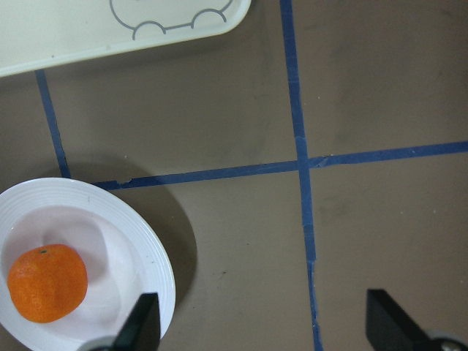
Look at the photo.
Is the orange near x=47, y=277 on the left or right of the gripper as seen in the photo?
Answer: Left.
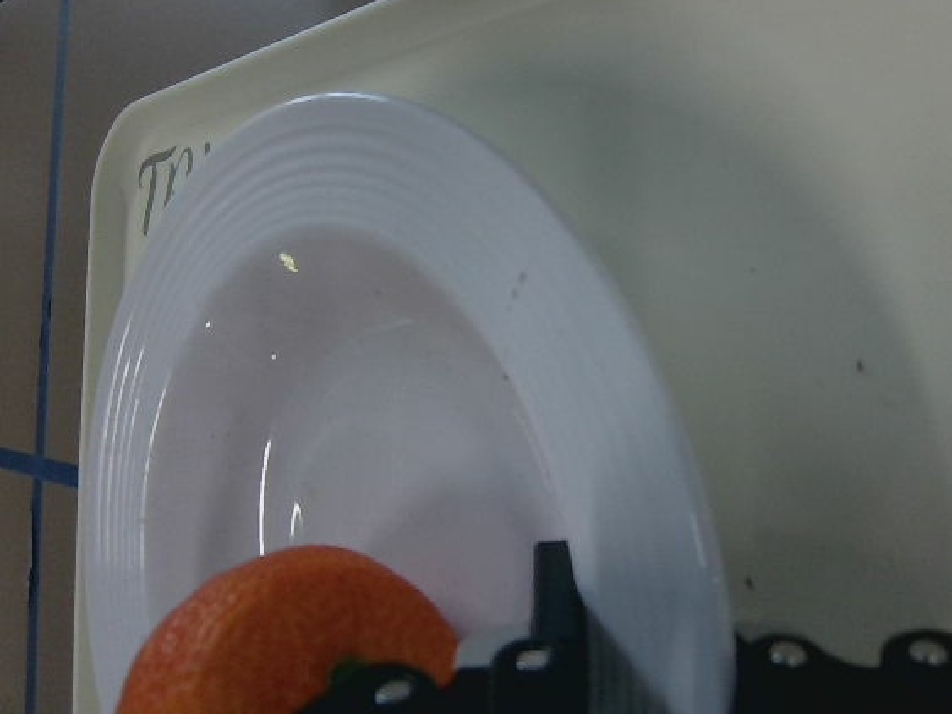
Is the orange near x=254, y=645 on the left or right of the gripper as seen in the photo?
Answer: Left.
